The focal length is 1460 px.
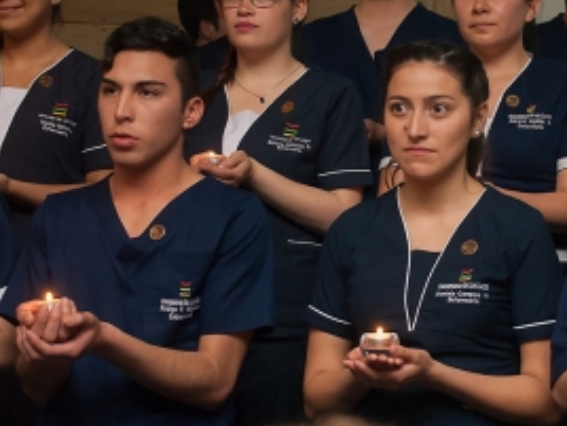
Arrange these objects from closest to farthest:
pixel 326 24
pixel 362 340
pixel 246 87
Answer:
pixel 362 340, pixel 246 87, pixel 326 24

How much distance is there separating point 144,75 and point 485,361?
0.92 m

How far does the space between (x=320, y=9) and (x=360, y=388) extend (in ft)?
10.1

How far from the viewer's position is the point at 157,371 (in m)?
2.76

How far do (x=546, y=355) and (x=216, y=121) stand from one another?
1132 millimetres

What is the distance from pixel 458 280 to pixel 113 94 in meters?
0.83

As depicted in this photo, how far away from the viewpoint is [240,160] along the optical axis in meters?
3.23

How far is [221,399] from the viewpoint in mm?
2884

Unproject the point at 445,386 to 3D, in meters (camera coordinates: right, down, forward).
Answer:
(0.30, 0.33, 2.74)

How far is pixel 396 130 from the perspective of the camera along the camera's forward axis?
304 centimetres

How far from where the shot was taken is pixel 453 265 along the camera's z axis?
290 cm

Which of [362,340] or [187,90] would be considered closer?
[362,340]

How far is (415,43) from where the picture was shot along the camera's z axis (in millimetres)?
3137

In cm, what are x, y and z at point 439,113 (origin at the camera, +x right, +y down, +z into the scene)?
(32, -21, 303)

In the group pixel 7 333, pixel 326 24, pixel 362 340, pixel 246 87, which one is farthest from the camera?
pixel 326 24

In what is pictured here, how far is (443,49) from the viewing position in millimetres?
3122

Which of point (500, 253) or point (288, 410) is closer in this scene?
point (500, 253)

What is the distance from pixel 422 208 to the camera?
301cm

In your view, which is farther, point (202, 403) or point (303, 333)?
point (303, 333)

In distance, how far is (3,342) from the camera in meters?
3.06

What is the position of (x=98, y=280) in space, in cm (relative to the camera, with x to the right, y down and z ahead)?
(-37, 13, 294)

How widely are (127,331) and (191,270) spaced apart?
173 millimetres

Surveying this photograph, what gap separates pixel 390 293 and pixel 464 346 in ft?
0.60
